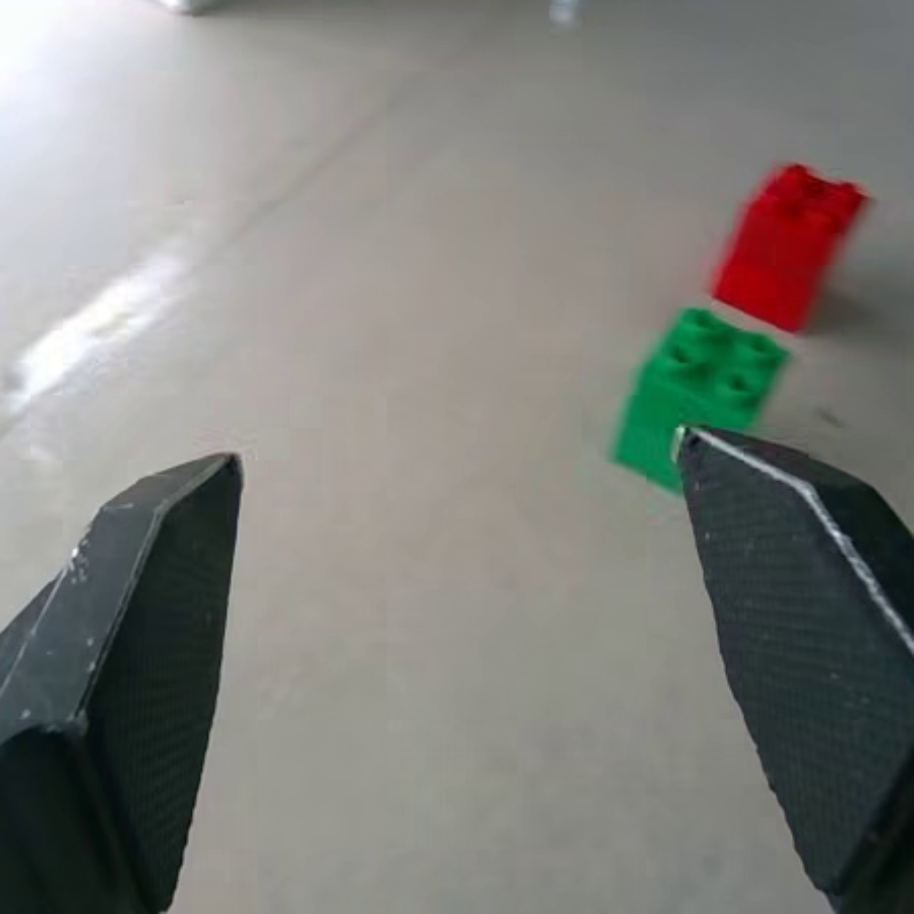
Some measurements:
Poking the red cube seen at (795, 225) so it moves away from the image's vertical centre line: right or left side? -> Left.
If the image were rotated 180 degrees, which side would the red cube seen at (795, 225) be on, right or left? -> Left.
